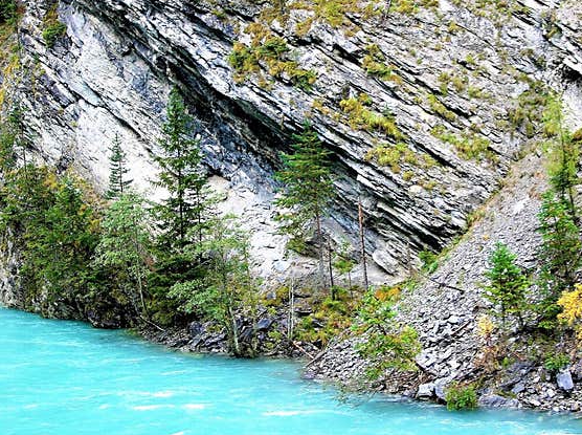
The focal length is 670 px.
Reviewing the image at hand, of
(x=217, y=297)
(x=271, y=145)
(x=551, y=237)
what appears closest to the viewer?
(x=551, y=237)

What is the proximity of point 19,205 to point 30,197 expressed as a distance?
111 centimetres

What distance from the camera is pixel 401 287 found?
1268 inches

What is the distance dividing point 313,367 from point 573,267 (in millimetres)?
11619

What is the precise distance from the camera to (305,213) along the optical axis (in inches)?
1343

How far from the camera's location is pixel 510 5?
3728 centimetres

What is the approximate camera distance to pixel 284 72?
37178 millimetres

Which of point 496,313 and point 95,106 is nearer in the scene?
point 496,313

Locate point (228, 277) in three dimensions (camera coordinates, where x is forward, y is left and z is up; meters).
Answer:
(33.59, 3.07, -2.97)

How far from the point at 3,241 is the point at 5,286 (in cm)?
318

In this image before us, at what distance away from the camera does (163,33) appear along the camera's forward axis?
4126cm

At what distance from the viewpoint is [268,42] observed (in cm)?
3836

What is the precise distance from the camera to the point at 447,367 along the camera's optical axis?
80.2ft

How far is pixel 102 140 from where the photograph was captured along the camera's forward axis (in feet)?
149

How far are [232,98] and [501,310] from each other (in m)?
20.7

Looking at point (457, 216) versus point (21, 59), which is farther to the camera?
point (21, 59)

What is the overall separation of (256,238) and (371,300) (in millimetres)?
11296

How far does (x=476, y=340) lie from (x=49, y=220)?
2873cm

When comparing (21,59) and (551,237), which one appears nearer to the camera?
(551,237)

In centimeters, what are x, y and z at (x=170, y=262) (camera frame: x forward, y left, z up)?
(3550, 629, -235)

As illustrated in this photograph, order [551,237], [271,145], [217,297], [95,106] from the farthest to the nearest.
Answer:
[95,106] → [271,145] → [217,297] → [551,237]

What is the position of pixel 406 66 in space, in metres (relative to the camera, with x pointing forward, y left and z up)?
(36.30, -6.40, 8.33)

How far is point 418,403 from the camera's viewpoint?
23.8m
